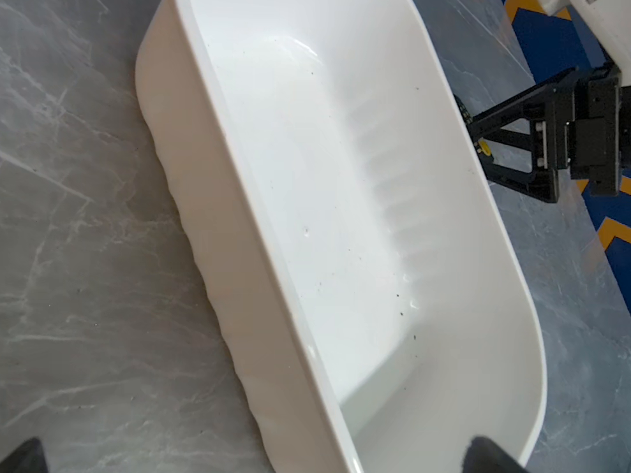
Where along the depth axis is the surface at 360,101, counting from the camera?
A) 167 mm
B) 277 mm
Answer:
B
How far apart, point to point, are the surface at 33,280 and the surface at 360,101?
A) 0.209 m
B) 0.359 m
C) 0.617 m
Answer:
A
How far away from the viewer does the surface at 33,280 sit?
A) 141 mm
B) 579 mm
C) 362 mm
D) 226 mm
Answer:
A
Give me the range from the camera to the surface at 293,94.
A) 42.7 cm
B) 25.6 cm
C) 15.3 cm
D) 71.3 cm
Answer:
B
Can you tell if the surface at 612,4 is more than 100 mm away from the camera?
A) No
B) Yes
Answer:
B
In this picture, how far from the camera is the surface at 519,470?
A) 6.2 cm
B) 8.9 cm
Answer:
B
